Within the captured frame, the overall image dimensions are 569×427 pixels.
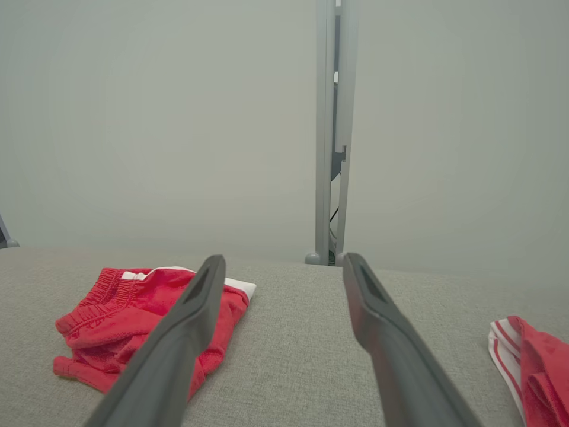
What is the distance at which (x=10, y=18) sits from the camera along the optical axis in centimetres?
67.0

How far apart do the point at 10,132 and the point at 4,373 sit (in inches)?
31.86

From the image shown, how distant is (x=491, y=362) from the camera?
257mm

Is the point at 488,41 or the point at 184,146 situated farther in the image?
the point at 184,146

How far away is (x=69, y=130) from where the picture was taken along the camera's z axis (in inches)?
29.48

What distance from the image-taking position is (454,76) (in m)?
0.57

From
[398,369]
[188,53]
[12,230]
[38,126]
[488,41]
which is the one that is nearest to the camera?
[398,369]

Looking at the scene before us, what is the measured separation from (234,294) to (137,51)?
626mm

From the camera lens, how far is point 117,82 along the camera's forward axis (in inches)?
27.18

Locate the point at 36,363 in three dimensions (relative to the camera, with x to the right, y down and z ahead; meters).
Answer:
(-0.237, 0.142, 0.256)

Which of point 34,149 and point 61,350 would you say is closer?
point 61,350

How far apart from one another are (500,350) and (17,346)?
1.566 ft

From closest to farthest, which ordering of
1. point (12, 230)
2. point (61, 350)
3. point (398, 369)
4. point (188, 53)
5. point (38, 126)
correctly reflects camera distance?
point (398, 369), point (61, 350), point (188, 53), point (38, 126), point (12, 230)

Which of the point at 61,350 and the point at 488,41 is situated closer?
the point at 61,350

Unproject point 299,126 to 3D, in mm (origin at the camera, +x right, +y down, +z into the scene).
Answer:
(32, -192, 663)

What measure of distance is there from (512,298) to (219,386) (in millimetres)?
372

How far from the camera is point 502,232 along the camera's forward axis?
648mm

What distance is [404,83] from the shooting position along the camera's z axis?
23.52 inches

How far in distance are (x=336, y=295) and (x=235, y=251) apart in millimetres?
472

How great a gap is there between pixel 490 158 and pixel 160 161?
29.26 inches

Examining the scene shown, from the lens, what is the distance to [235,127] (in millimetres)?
685

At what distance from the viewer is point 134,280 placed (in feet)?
1.04

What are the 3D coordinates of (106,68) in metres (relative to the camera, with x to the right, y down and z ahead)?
(-0.411, -0.334, 0.683)
